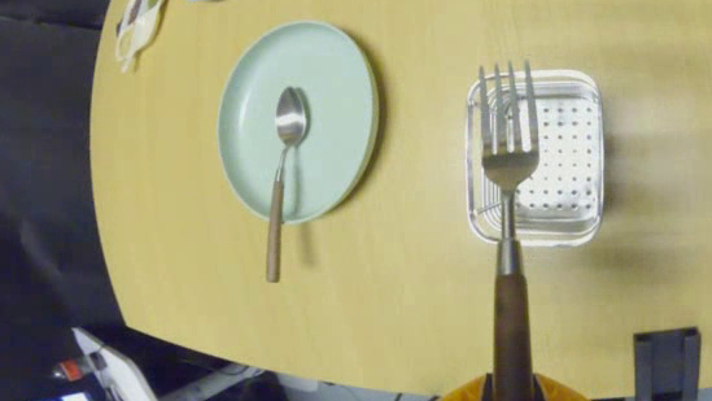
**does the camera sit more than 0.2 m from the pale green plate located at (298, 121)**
yep

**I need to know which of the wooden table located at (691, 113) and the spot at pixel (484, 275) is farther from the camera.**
the spot at pixel (484, 275)

